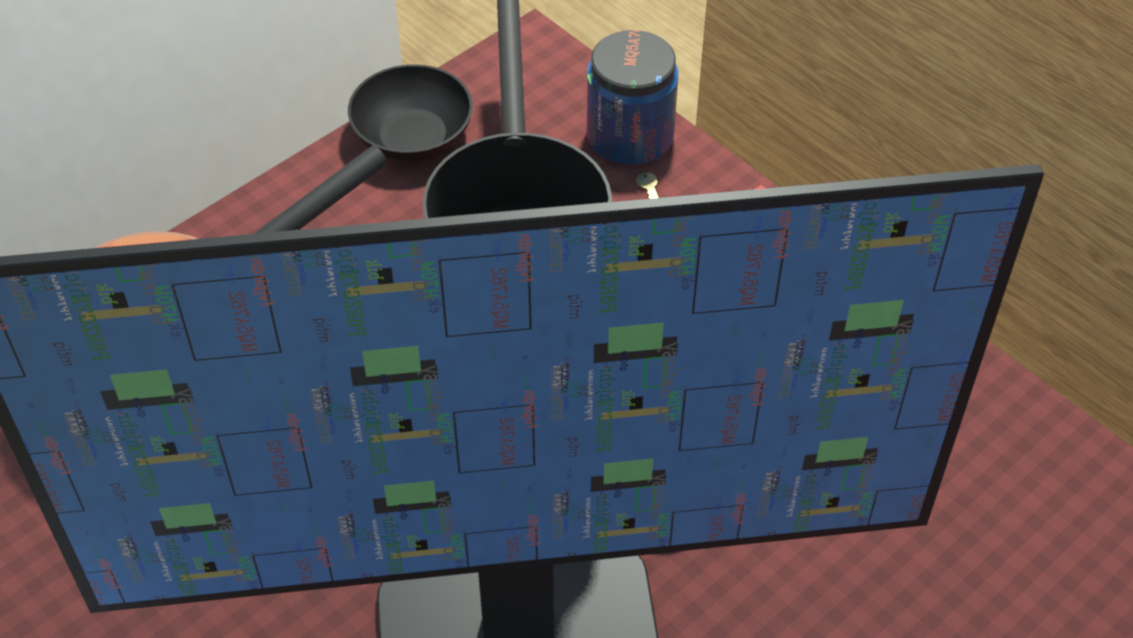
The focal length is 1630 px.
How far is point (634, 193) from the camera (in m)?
1.59
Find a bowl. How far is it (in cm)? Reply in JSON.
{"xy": [410, 111], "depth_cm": 166.0}
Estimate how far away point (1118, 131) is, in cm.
162.6
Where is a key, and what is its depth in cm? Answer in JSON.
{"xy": [647, 184], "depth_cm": 159.9}
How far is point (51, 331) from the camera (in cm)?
90.5
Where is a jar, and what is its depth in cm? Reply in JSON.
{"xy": [631, 97], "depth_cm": 154.6}
